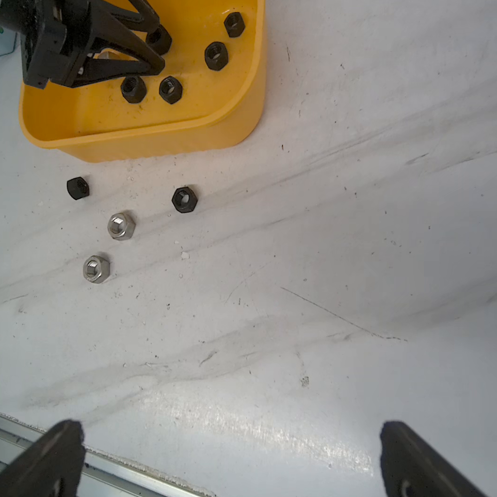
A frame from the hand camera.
Imagine a barrier running down the right edge of the frame. Which would be nearer to it sideways, the small black hexagonal metal nut located at (235, 25) or the silver-grey nut located at (97, 272)? Format: JSON

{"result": "the small black hexagonal metal nut"}

Suppose you trimmed away the right half of the picture. Would most of the silver-grey nut located at (97, 272) remain? Format: JSON

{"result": "yes"}

